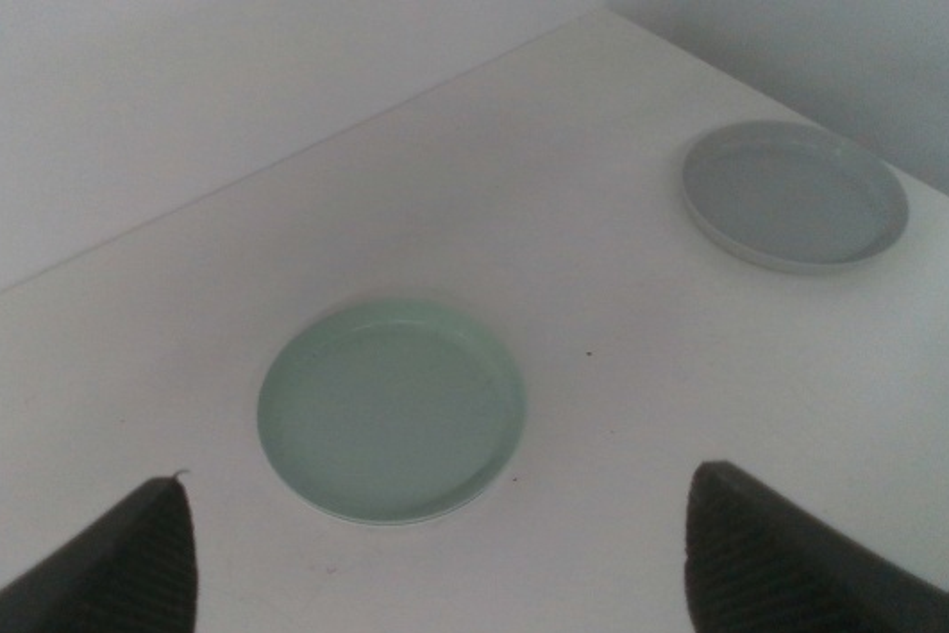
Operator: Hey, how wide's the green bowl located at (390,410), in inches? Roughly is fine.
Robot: 7 inches
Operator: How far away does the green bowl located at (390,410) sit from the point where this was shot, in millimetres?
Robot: 570 millimetres
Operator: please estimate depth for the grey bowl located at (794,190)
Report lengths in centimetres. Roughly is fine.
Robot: 70 centimetres
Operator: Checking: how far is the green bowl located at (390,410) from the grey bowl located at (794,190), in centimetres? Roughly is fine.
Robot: 41 centimetres
